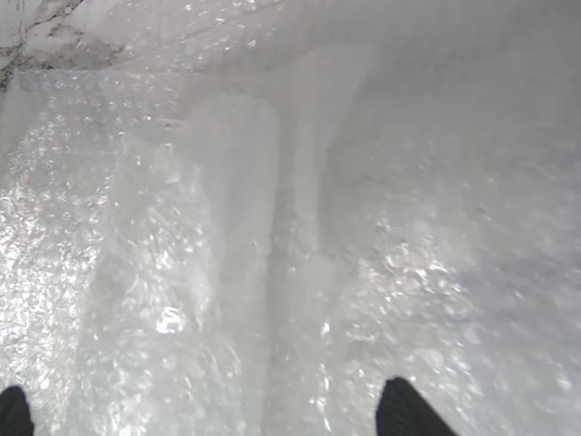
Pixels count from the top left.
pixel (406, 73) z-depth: 22.8 centimetres.
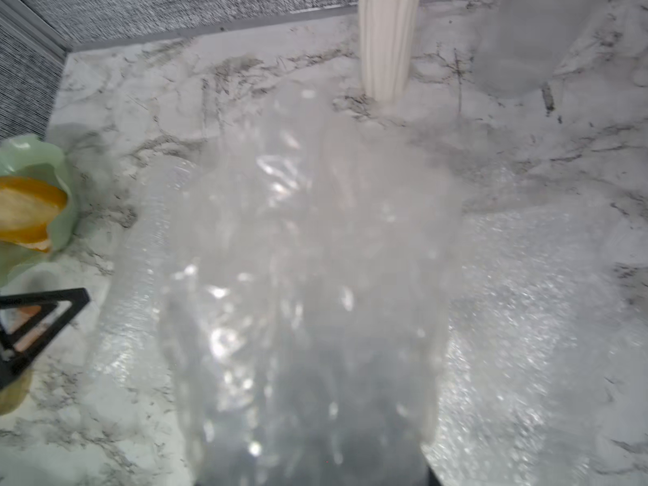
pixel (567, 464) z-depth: 27.8 centimetres.
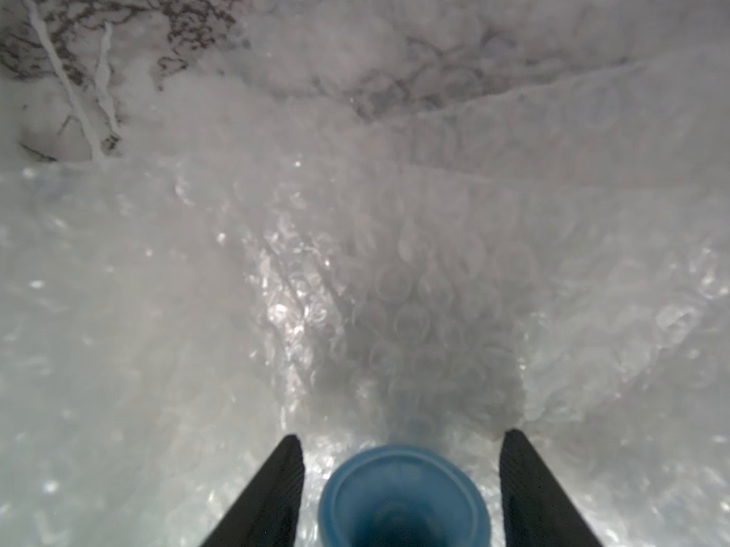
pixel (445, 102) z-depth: 8.7 centimetres.
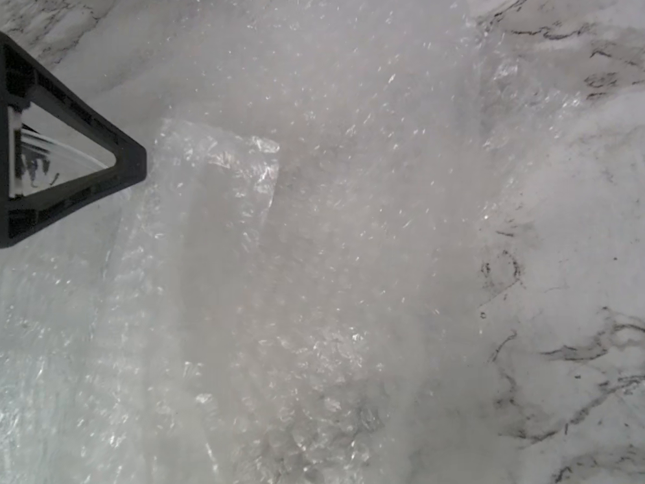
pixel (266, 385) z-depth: 20.3 centimetres.
